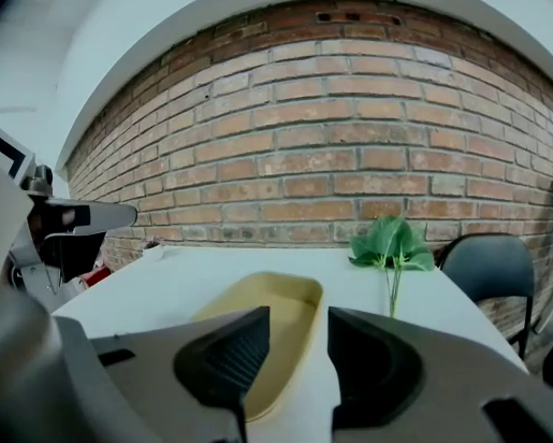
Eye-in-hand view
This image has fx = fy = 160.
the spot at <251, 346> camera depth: 75 millimeters
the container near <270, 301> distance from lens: 206 millimeters
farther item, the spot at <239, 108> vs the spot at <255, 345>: the spot at <239, 108>
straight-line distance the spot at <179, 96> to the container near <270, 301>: 604 millimeters
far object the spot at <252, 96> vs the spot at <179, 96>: the spot at <179, 96>
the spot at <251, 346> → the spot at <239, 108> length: 461 millimeters
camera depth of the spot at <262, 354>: 85 millimeters
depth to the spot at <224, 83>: 355 millimeters
